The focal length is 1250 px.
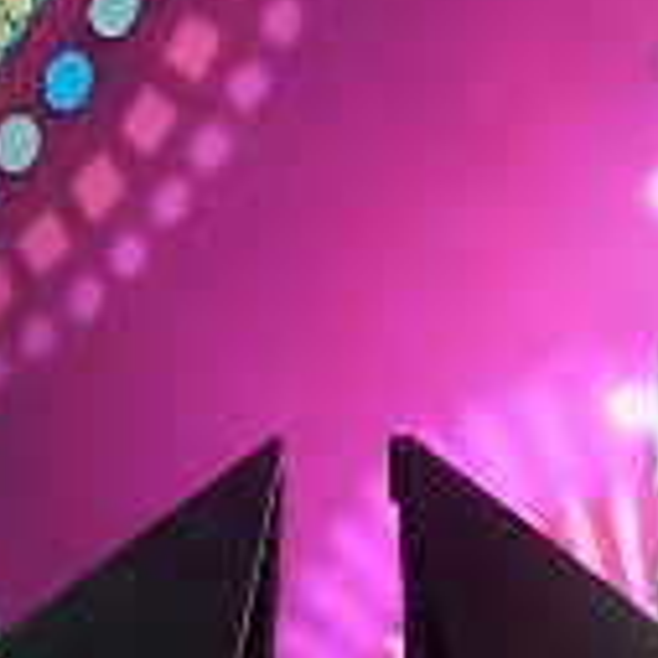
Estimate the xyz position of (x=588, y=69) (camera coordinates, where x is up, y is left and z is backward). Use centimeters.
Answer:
(7.3, -7.3, -35.1)

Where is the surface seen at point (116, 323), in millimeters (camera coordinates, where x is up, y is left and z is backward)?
(2, 74, -435)

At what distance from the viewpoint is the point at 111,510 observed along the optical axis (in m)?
0.431

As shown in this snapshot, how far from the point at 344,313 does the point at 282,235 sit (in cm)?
3.5

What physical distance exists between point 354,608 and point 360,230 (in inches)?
4.52

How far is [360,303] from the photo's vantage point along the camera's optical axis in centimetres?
38.5

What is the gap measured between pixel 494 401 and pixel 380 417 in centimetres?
3.8

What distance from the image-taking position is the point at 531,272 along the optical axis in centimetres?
35.6

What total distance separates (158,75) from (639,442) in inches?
8.29

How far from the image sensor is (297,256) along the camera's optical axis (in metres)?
0.398

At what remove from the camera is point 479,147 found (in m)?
0.367

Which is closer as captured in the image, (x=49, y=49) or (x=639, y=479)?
(x=639, y=479)

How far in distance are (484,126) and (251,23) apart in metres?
0.096

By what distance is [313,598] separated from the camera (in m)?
0.386

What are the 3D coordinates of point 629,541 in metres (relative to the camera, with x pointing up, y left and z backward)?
(-0.056, -0.080, -0.336)

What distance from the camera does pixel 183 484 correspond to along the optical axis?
1.362 feet

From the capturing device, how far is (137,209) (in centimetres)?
43.4

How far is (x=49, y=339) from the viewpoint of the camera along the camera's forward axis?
1.481 feet

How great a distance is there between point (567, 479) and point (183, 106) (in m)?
0.184
